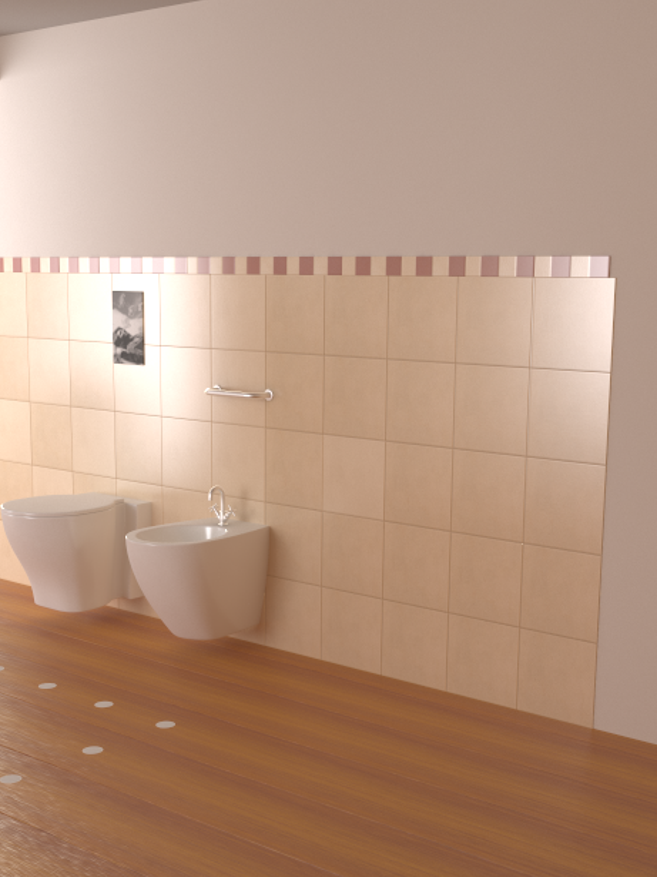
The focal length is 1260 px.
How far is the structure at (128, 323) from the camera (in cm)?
485.5
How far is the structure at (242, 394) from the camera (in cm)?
449.2
